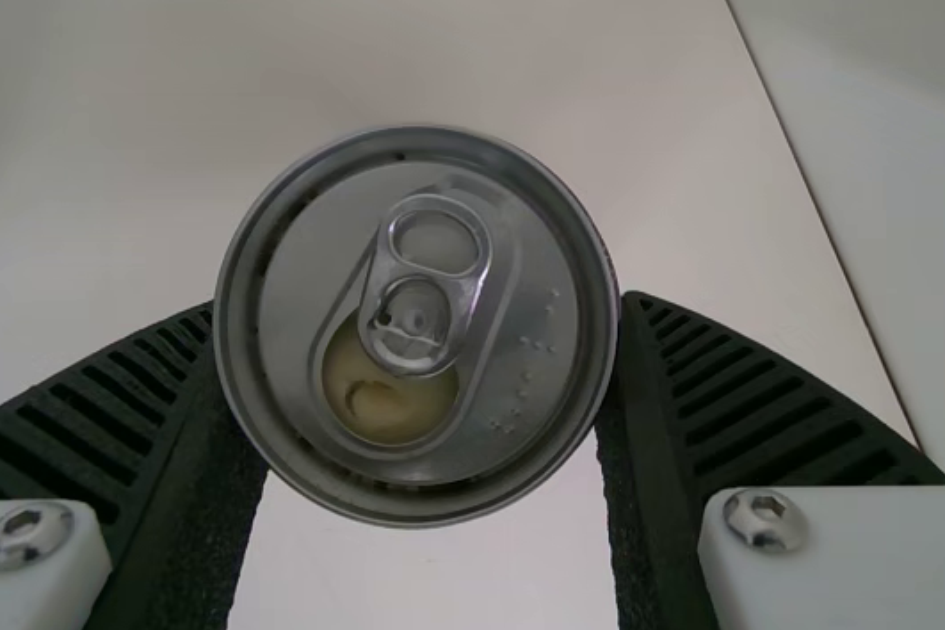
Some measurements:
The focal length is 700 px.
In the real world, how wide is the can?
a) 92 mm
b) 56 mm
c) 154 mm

b

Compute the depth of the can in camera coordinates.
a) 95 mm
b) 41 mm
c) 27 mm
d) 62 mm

a

